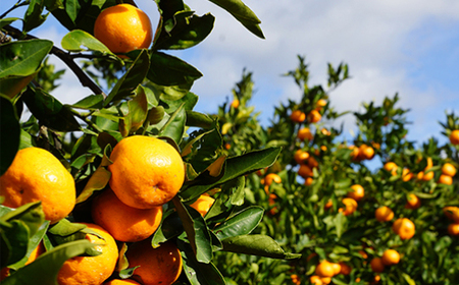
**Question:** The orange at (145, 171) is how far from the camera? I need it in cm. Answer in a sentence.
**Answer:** That's 53.0 centimeters.

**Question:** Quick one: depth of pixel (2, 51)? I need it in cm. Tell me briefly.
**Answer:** About 50.1 centimeters from the camera.

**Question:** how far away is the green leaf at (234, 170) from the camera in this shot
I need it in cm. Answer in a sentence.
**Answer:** I'd say 57.1 centimeters.

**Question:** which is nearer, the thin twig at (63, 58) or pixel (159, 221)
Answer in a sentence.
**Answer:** That would be pixel (159, 221).

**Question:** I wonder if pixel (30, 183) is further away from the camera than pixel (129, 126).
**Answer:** no

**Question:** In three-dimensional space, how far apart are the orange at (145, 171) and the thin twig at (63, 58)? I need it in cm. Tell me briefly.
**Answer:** Best guess: 19.3 centimeters.

